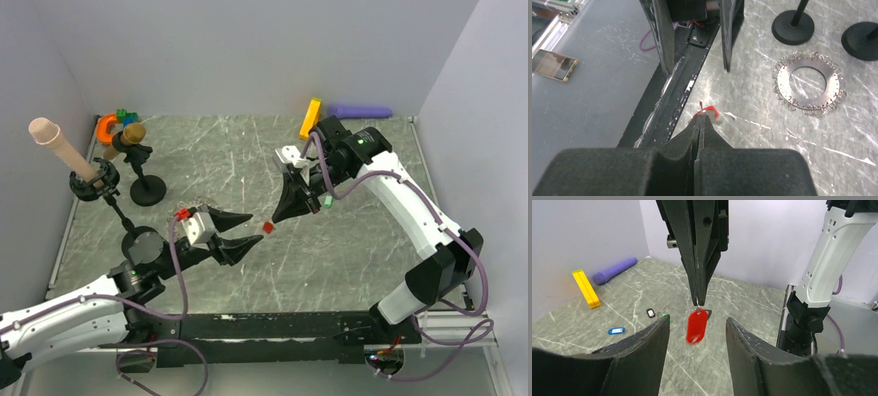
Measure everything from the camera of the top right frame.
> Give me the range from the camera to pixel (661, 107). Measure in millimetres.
460 mm
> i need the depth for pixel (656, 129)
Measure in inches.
17.4 in
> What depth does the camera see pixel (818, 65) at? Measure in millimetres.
444 mm
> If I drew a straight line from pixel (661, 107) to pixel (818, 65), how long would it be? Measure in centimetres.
41.3 cm
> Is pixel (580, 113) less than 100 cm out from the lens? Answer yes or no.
Yes
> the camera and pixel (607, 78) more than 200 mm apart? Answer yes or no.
Yes
